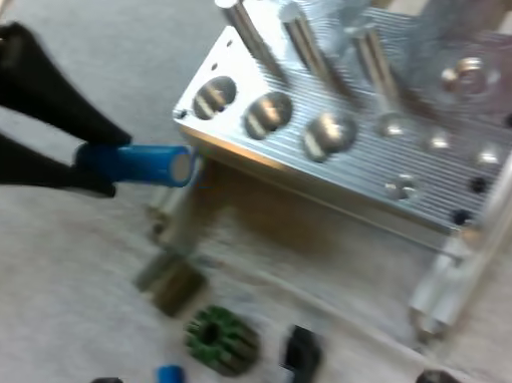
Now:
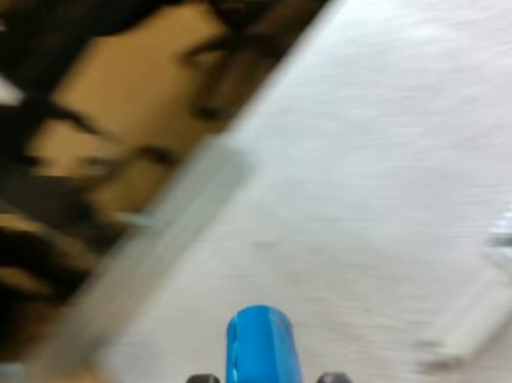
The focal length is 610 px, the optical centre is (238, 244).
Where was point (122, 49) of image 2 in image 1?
out of view
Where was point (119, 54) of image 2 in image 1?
out of view
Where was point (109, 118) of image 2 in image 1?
out of view
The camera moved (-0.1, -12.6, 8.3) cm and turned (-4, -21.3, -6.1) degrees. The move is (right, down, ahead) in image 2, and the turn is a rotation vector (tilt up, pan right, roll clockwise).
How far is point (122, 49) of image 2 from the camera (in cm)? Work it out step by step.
Match in image 1: out of view, so can't triangulate
Depth by eye ≈ 233.8 cm
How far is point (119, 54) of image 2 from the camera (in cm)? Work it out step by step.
Match in image 1: out of view, so can't triangulate
Depth by eye ≈ 234.1 cm
